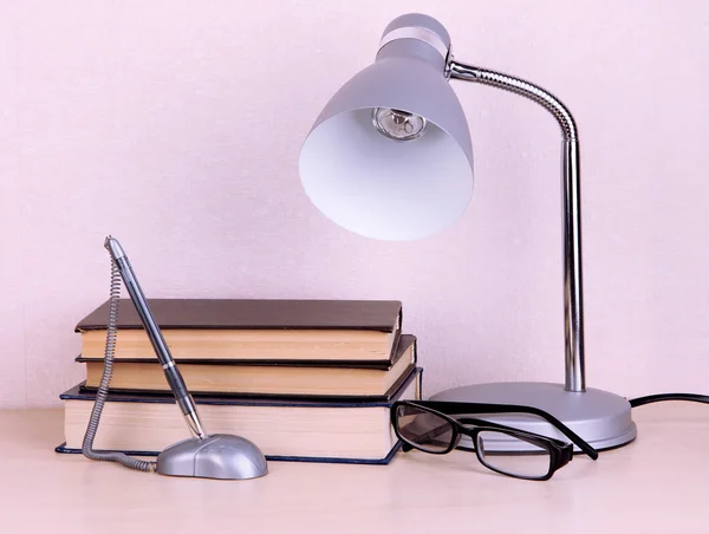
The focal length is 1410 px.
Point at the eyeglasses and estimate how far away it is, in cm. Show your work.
Pixel: (486, 436)
Edge pixels: (391, 415), (597, 457)
Apparent span = sqrt((597 - 391)**2 + (457 - 415)**2) = 210 px
True span ~ 14.3 cm
Distance from the camera = focal length * true span / apparent span = 1410 * 14.3 / 210 = 96.0 cm
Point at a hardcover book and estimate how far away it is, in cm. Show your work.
Pixel: (247, 421)
Edge pixels: (66, 421), (392, 431)
Apparent span = sqrt((392 - 66)**2 + (431 - 421)**2) = 326 px
True span ~ 22.4 cm
Distance from the camera = focal length * true span / apparent span = 1410 * 22.4 / 326 = 96.9 cm
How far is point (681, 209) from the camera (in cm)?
113.5
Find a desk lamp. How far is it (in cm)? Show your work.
Pixel: (430, 187)
Edge pixels: (363, 70), (607, 445)
Apparent span = sqrt((607 - 363)**2 + (445 - 70)**2) = 447 px
True span ~ 30.7 cm
Distance from the camera = focal length * true span / apparent span = 1410 * 30.7 / 447 = 96.8 cm
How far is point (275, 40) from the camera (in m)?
1.14
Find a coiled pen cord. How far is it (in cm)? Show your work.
Pixel: (105, 389)
Edge pixels: (110, 460), (112, 259)
Apparent span = sqrt((112 - 110)**2 + (460 - 259)**2) = 201 px
True span ~ 13.9 cm
Distance from the camera = focal length * true span / apparent span = 1410 * 13.9 / 201 = 97.5 cm
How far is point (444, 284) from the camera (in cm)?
114.7
